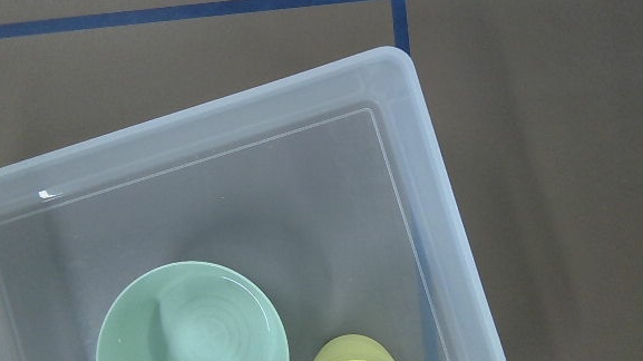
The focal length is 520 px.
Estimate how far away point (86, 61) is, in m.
0.37
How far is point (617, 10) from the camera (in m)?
0.36
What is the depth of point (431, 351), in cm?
35.8
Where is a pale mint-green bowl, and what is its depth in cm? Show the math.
Location: (193, 351)
Edges: (97, 348), (286, 348)
Apparent span = 286 - 97 = 189 px
Physical span: about 11.9 cm
Depth = focal length * physical span / apparent span = 520 * 11.9 / 189 = 32.7 cm
